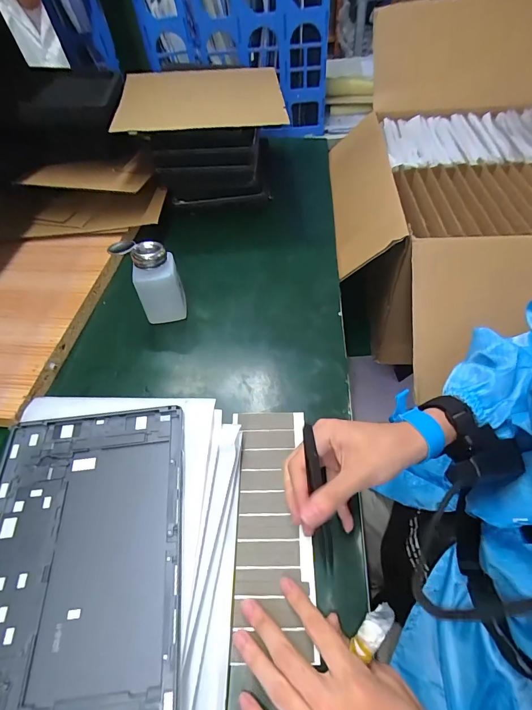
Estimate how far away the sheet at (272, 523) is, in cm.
35.1
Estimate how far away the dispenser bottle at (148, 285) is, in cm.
47.6
